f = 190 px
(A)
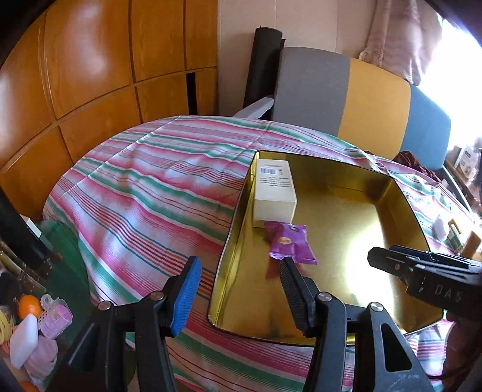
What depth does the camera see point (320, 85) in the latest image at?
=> 71cm or so.
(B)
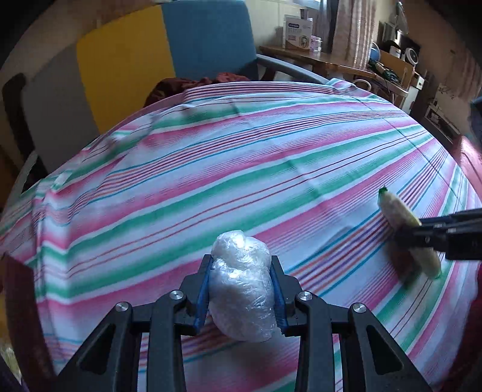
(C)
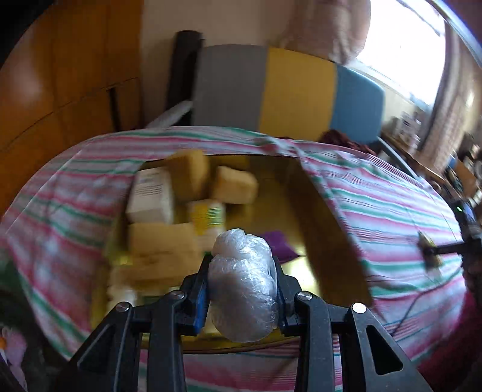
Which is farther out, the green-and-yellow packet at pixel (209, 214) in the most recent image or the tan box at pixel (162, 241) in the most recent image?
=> Looks like the green-and-yellow packet.
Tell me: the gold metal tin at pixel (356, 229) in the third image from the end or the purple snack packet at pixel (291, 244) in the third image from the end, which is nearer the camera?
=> The purple snack packet sits closer.
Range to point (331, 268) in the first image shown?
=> 20cm from the camera.
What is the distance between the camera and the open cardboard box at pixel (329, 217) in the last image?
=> Looks like 23cm.
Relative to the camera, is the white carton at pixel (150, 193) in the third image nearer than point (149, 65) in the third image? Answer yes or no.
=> Yes
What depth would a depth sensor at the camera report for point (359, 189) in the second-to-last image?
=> Around 18cm.
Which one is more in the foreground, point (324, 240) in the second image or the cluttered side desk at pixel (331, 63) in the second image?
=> Point (324, 240) in the second image, I think.
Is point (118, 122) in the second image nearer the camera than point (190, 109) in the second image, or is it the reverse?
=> Point (190, 109) in the second image is the nearer one.
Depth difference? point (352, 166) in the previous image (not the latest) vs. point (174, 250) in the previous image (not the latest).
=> Roughly 6cm.
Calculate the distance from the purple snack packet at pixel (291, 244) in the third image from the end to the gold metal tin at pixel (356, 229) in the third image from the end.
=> Looks like 14cm.
